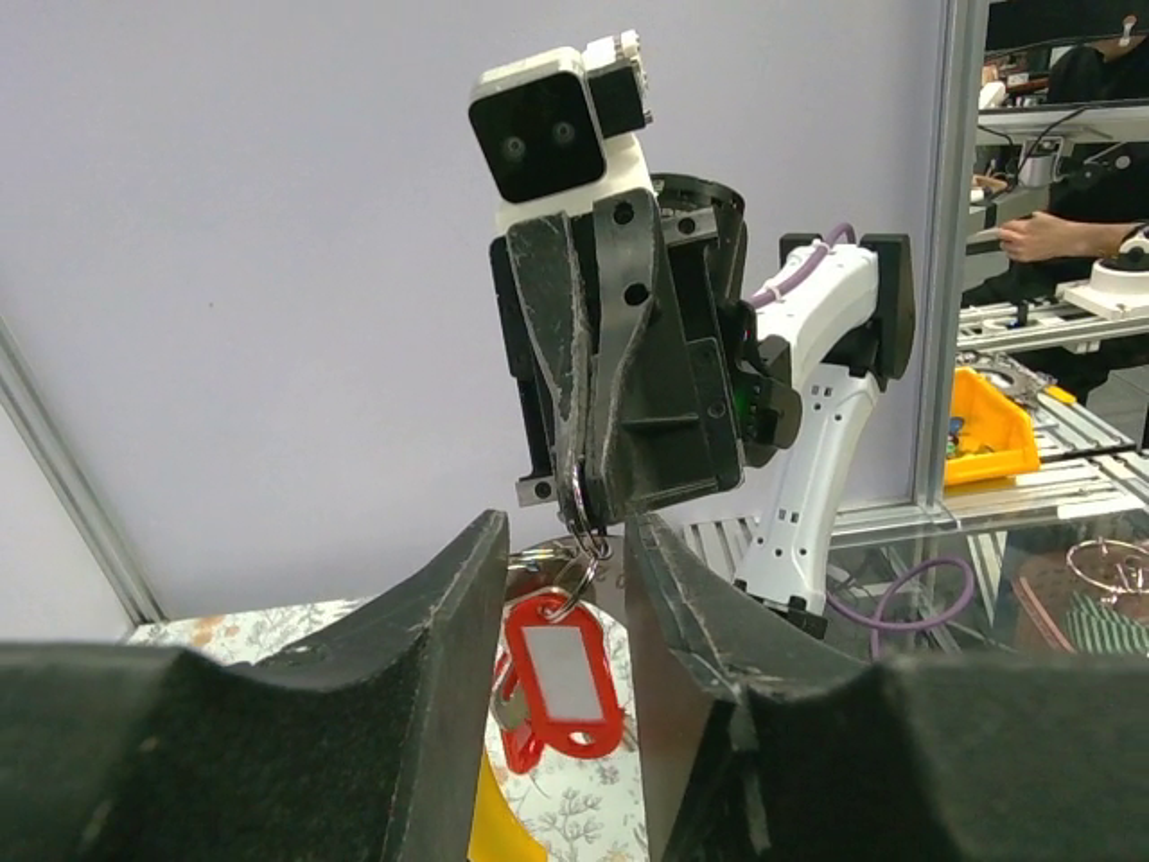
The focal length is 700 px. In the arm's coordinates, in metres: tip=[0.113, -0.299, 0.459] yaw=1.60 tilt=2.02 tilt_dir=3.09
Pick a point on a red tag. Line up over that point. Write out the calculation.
Red tag: at (561, 681)
Spot straight below the gripper: (562, 534)
Gap right in the picture ~ -0.005 m
Gap up in the picture ~ -0.009 m
Picture right, in the arm's axes = (cos(yaw), sin(yaw)) = (cos(1.60), sin(1.60)) = (-0.029, 1.000)
Picture up, in the arm's axes = (-sin(yaw), cos(yaw)) = (-1.000, -0.029)
Move = gap right * picture right + gap up * picture up = -0.005 * (-0.029, 1.000) + (-0.009) * (-1.000, -0.029) = (0.009, -0.005) m
New position = tip + move = (0.113, -0.299) + (0.009, -0.005) = (0.122, -0.304) m
Length of the move = sqrt(0.009**2 + (-0.005)**2) = 0.010 m
Lined up to begin with (within 0.02 m)? 0.010 < 0.02, so yes
